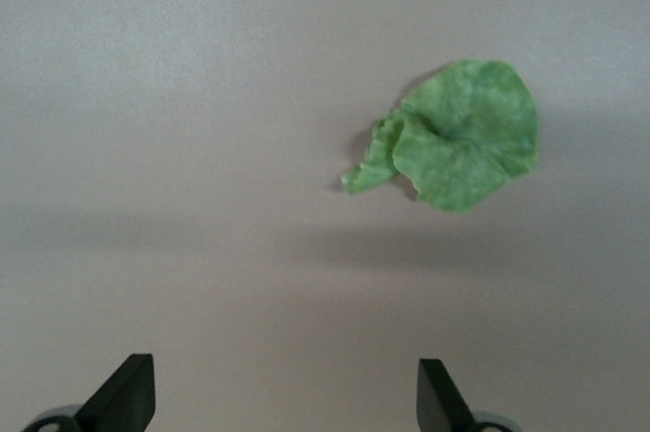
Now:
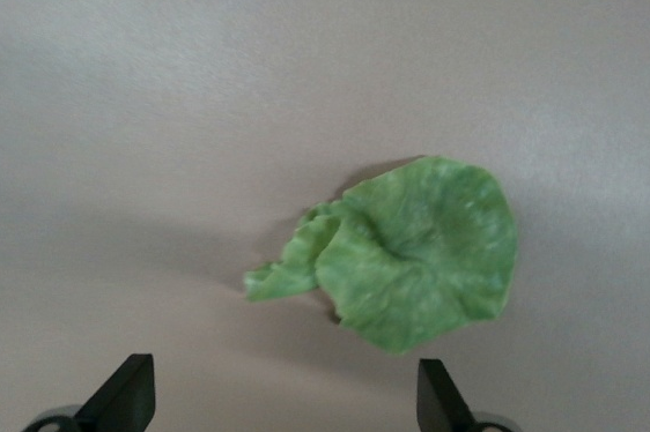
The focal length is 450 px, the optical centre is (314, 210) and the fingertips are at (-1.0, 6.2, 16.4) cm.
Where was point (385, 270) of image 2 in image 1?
[443, 150]
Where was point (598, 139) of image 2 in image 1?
[586, 17]
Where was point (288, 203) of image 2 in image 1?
[361, 119]
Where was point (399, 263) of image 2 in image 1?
[451, 144]
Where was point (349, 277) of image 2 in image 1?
[418, 160]
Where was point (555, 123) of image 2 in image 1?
[550, 13]
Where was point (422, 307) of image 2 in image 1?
[474, 173]
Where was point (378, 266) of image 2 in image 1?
[437, 148]
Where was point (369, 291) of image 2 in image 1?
[434, 168]
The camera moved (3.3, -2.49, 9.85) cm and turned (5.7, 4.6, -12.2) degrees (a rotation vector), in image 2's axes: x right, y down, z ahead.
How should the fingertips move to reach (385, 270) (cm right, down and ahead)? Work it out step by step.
Same point in image 1: (443, 150)
Lens distortion: small
Corrected for the turn = (443, 150) rotated by (-5.7, -4.6, 12.2) degrees = (409, 220)
Disparity in y = 220 - 270 = -50 px
Pixels from centre = 220 - 210 = 10 px
Depth = (focal length * move down - pixels from centre * move ahead) / disparity = (450 * (-2.49) - 10 * 9.85) / (-50) = (-1120.5 - 98.5) / (-50) = -1219 / (-50) = 24.4 cm
Right of the camera = (x - centre x) * depth / focal length = (385 - 314) * 24.4 / 450 = 3.8 cm
Down from the camera = (y - centre y) * depth / focal length = (270 - 210) * 24.4 / 450 = 3.3 cm
Offset = (right, down, depth) - fingertips = (3.8, 3.3, 24.4) - (-1.0, 6.2, 16.4) = (4.8, -2.9, 8.0) cm
Would closing now pinch that exact spot? no
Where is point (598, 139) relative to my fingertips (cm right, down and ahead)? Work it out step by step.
Same point in image 1: (586, 17)
Lens distortion: small
Corrected for the turn = (586, 17) rotated by (-5.7, -4.6, 12.2) degrees = (559, 128)
Disparity in x = 559 - 598 = -39 px
Pixels from centre = 559 - 314 = 245 px
Depth = (focal length * move right - pixels from centre * move ahead) / disparity = (450 * 3.3 - 245 * 9.85) / (-39) = (1485 - 2413.25) / (-39) = -928.25 / (-39) = 23.8 cm
Right of the camera ~ 15.2 cm
Down from the camera ~ -3.8 cm
Offset = (right, down, depth) - fingertips = (15.2, -3.8, 23.8) - (-1.0, 6.2, 16.4) = (16.2, -10.0, 7.4) cm
Would closing now pinch that exact spot? no
